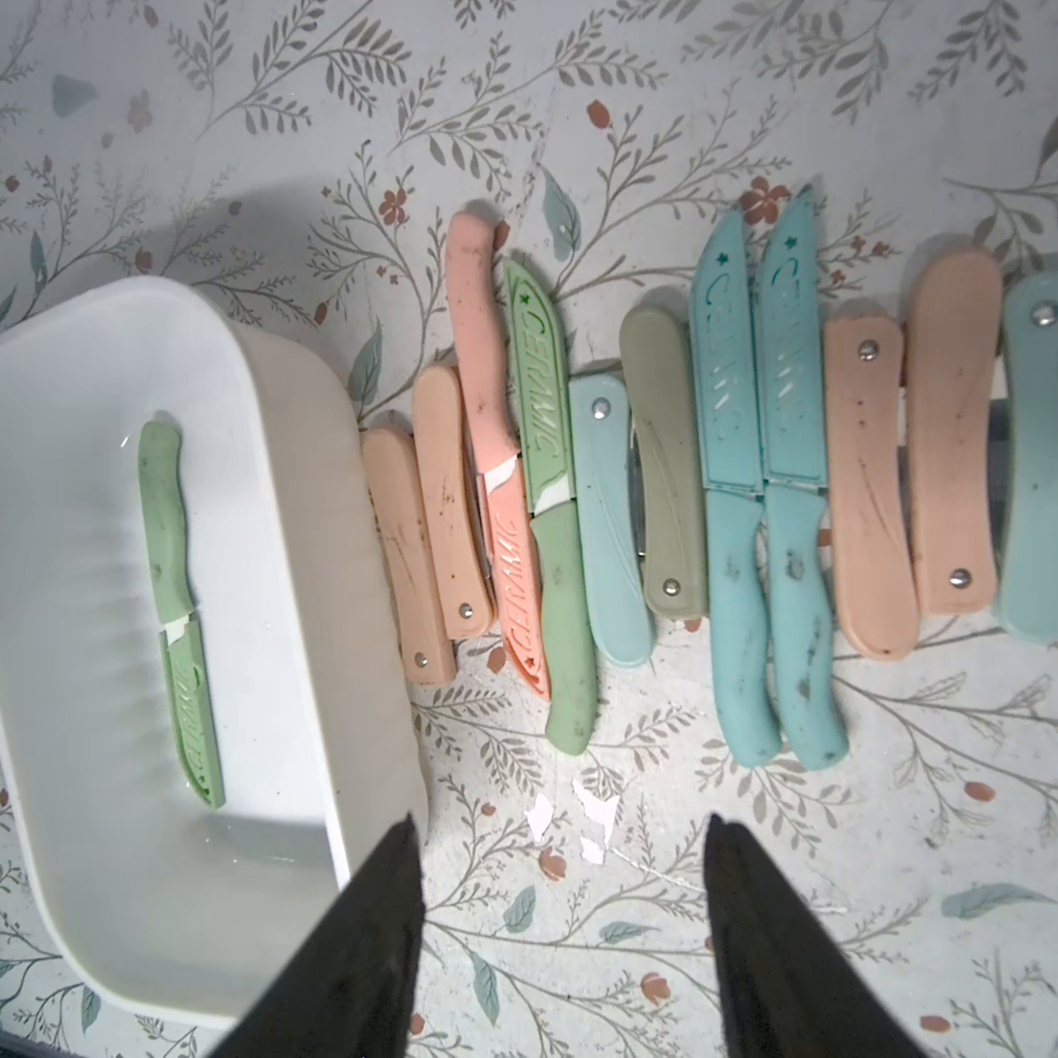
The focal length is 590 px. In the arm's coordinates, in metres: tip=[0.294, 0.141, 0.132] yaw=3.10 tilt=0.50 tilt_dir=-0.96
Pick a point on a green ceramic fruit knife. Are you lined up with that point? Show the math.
Green ceramic fruit knife: at (538, 332)
Where the gripper would land: (687, 646)
Error right in the picture ≈ -0.054 m
Error up in the picture ≈ 0.105 m
Picture right, in the arm's axes = (cos(yaw), sin(yaw)) = (cos(3.10), sin(3.10)) = (-0.999, 0.042)
Picture up, in the arm's axes = (-sin(yaw), cos(yaw)) = (-0.042, -0.999)
Move = error right * picture right + error up * picture up = -0.054 * (-0.999, 0.042) + 0.105 * (-0.042, -0.999) = (0.050, -0.107) m
Target = tip + move = (0.294, 0.141) + (0.050, -0.107) = (0.344, 0.034) m
Distance to move = sqrt(0.050^2 + (-0.107)^2) = 0.118 m
Lined up (within 0.02 m)? 0.118 >= 0.02, so no
